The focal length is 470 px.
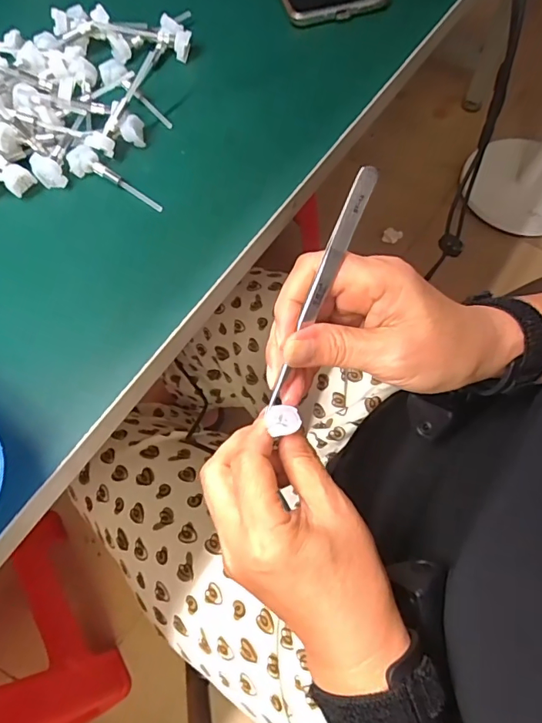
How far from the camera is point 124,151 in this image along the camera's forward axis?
12.43 inches

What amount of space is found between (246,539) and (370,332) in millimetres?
118

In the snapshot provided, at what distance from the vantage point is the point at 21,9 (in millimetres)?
387

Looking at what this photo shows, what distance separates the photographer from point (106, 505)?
1.530 feet

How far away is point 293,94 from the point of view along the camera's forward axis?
0.34m

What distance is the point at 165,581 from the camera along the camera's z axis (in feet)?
1.37

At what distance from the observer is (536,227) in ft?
3.58

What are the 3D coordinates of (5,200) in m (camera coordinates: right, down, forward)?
(-0.168, -0.102, 0.301)

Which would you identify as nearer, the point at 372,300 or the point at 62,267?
the point at 372,300

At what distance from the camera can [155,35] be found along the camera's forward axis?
1.112 ft

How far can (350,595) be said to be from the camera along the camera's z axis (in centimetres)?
22.0

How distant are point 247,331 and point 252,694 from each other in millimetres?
342

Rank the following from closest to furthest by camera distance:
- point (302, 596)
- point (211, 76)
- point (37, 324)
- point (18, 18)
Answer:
point (302, 596) < point (37, 324) < point (211, 76) < point (18, 18)

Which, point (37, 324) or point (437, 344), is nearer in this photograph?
point (437, 344)

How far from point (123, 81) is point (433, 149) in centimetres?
102.8

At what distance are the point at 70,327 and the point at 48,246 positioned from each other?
60mm

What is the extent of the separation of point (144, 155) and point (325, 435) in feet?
0.92

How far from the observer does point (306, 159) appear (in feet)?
1.04

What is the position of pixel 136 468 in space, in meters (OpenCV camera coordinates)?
(-0.134, 0.106, 0.473)

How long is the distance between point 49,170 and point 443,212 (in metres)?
1.14

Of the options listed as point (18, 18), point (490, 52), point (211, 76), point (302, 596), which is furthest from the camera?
point (490, 52)

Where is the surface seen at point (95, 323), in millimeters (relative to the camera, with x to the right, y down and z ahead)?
(-104, -22, 280)

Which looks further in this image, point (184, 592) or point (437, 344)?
point (184, 592)
